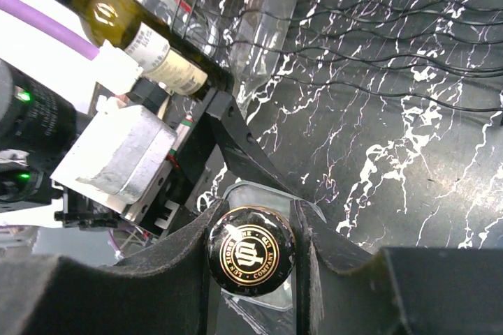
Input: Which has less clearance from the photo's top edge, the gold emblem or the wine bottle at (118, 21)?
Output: The wine bottle.
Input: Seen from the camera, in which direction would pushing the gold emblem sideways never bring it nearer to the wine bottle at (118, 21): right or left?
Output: Right.
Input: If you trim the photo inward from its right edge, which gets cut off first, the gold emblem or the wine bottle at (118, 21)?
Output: The gold emblem.
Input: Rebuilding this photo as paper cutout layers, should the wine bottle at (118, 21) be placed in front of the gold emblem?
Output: No.
